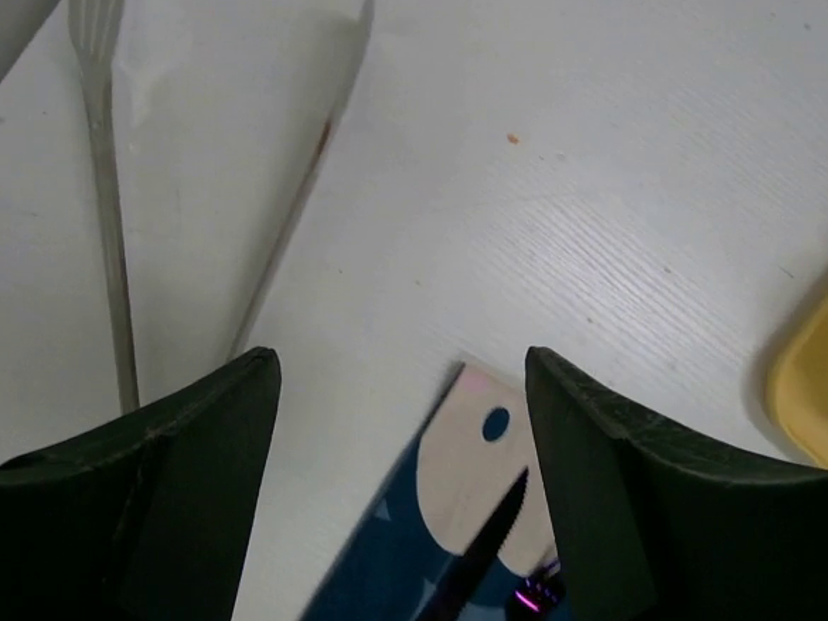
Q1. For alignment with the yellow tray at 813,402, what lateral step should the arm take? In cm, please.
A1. right by 23.1 centimeters

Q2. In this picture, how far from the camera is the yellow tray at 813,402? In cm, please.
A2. roughly 31.6 centimeters

